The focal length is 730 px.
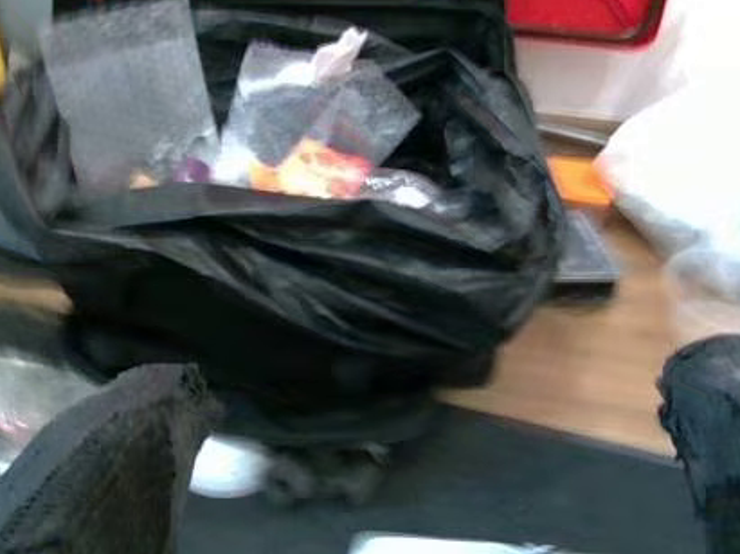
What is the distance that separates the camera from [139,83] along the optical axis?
674 millimetres

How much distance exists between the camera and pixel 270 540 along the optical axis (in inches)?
21.63

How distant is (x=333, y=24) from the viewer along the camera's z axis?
0.737 m

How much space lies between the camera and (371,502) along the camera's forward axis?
0.580m

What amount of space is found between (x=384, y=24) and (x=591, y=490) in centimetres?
50.0

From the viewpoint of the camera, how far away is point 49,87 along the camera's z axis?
590mm

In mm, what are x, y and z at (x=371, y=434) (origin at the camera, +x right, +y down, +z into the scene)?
(1, 118, 563)

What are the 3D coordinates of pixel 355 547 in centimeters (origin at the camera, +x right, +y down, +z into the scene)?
(-1.1, 19.6, 54.7)

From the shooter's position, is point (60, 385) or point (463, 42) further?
point (463, 42)

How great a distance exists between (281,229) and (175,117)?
0.275 m

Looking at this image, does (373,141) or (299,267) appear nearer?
(299,267)

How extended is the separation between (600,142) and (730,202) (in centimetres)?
29.6

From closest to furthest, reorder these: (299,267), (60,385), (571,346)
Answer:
(299,267) → (60,385) → (571,346)

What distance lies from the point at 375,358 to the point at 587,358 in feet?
1.006

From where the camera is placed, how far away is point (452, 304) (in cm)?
51.4

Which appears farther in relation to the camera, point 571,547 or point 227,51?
point 227,51

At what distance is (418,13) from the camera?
0.763 m

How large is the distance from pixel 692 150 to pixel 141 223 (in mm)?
676

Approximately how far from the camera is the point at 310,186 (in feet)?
2.183

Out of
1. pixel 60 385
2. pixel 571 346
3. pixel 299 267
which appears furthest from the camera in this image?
pixel 571 346

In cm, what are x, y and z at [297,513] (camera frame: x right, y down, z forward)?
(-5.5, 17.9, 56.9)

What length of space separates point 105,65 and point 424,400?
1.332 ft

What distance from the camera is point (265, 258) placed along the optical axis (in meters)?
0.504
